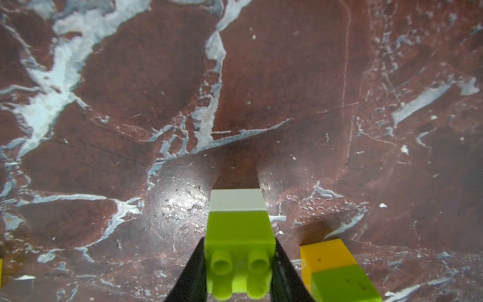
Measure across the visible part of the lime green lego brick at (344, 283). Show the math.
True span ≈ 3.5 cm
Endpoints: (312, 283), (371, 283)
Apparent span = 371 - 312 = 59 px
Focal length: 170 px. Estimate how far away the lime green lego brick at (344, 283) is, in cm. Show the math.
Depth = focal length × true span / apparent span = 170 × 3.5 / 59 = 10.1 cm
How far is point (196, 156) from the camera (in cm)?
10.1
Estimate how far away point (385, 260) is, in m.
0.141
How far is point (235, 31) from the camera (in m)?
0.081
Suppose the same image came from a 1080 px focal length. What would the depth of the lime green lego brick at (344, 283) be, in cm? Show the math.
Depth = focal length × true span / apparent span = 1080 × 3.5 / 59 = 64.1 cm
